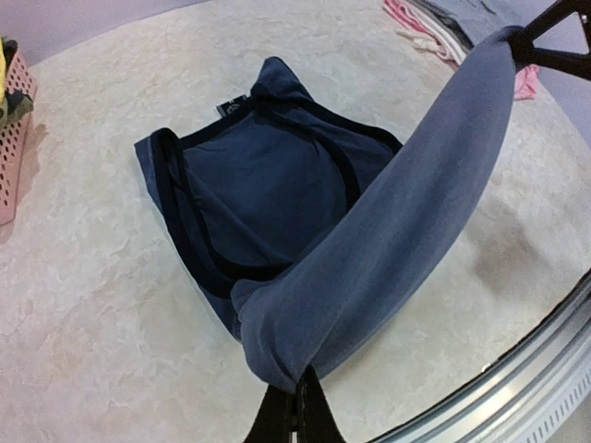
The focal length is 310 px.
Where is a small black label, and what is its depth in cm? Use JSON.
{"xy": [224, 110], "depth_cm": 36.6}
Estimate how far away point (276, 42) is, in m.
0.432
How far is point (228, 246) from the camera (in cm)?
29.4
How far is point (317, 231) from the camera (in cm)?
30.5
